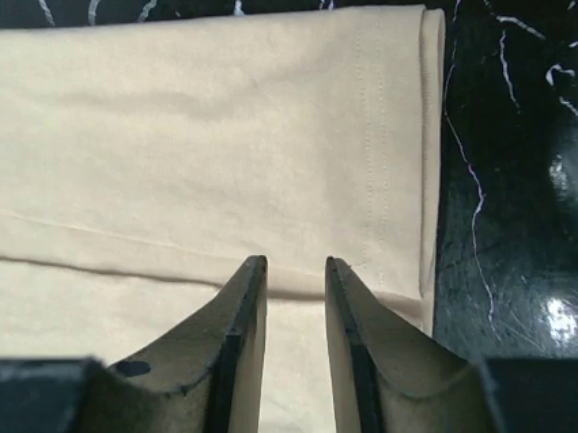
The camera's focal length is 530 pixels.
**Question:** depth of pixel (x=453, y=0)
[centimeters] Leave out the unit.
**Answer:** 18.5

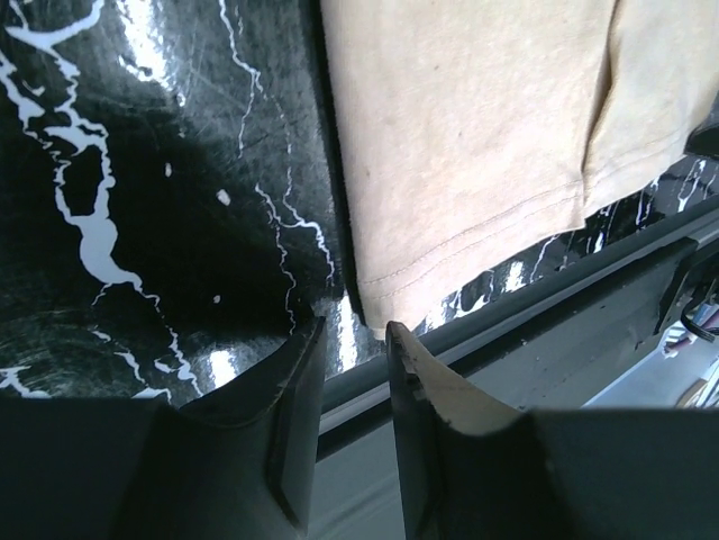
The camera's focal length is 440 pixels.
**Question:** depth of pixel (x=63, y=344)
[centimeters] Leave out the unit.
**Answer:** 10.5

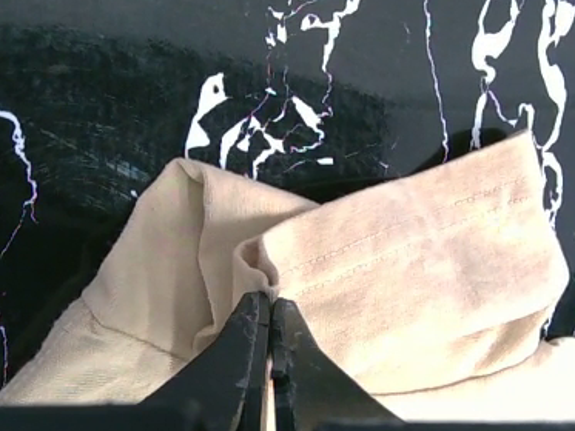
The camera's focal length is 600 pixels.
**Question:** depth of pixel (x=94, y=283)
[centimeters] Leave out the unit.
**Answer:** 15.2

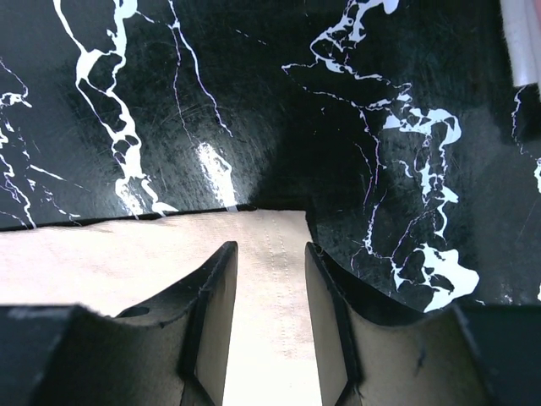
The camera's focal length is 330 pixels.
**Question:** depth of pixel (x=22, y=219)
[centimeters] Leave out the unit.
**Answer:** 18.2

